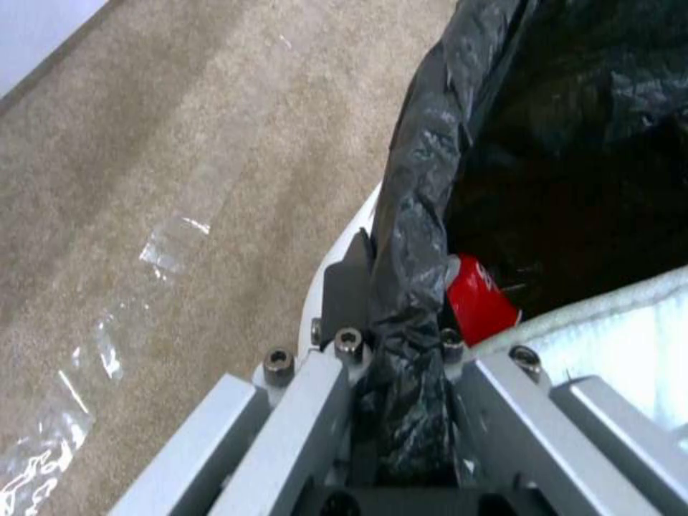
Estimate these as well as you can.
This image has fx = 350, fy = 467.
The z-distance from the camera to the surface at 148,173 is 423 millimetres.
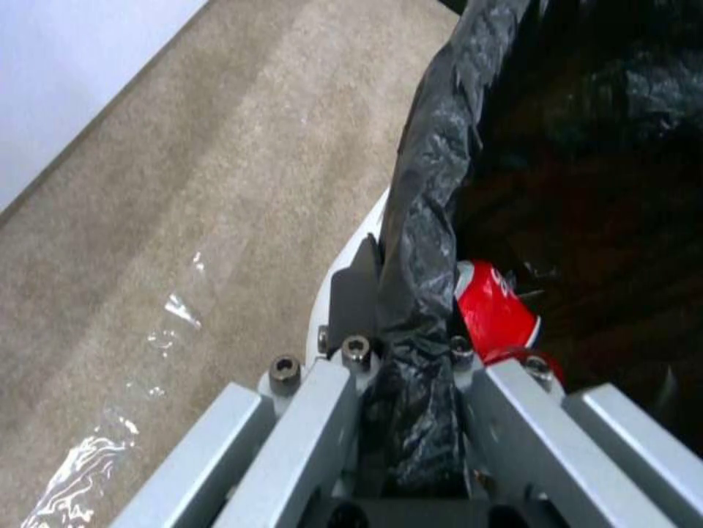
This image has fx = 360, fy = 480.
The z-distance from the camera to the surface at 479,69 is 122 millimetres.
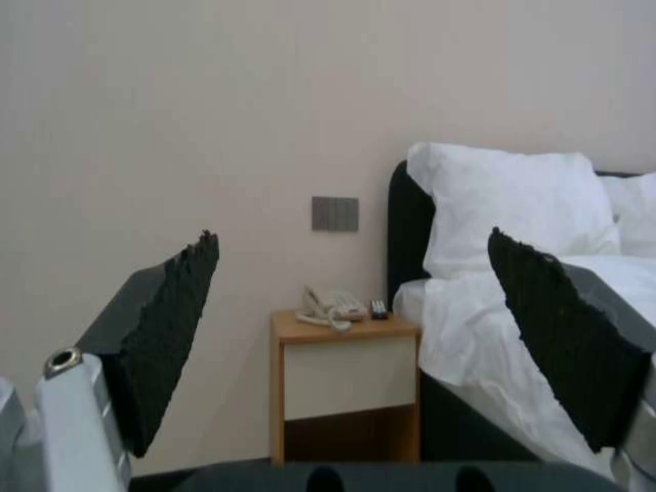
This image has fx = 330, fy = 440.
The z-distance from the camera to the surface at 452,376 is 751 millimetres.
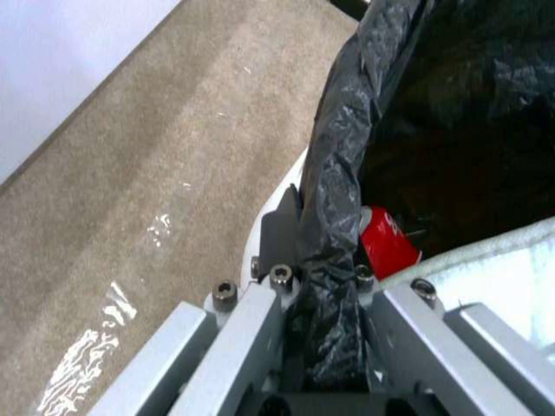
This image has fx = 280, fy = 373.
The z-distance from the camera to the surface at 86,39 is 458 millimetres.
